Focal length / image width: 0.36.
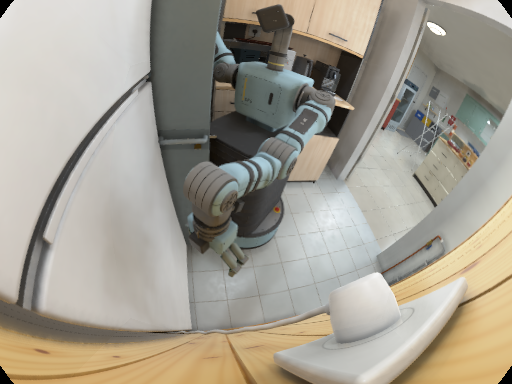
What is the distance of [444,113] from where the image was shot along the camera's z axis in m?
3.00

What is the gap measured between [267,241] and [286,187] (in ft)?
2.13

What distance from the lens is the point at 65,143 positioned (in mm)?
121

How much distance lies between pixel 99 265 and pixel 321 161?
1.63 metres

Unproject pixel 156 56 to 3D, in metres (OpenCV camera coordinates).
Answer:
(-0.260, -0.355, 0.348)

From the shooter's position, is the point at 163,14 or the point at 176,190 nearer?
the point at 163,14

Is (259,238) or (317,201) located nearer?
(259,238)

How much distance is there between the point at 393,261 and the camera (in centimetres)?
114.0

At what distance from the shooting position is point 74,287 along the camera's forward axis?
115 millimetres

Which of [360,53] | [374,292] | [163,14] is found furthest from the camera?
[360,53]

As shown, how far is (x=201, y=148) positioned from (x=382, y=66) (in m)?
1.63

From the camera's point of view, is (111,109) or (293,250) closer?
(111,109)

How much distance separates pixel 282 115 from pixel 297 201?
1087mm

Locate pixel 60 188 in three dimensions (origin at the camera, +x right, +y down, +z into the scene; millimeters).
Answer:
(-224, -4, 129)

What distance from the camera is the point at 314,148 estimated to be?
4.670ft

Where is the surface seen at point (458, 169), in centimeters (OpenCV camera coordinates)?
(297.2, -33.0, 154.7)

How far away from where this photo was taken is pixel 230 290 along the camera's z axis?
3.379 feet

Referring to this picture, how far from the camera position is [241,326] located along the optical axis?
888 mm

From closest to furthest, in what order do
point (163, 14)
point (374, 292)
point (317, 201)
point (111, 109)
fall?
point (374, 292), point (111, 109), point (163, 14), point (317, 201)

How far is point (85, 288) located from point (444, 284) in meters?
0.37

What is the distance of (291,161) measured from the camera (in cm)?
41.5

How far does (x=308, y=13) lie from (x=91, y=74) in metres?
1.17

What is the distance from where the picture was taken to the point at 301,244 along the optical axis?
133.1cm
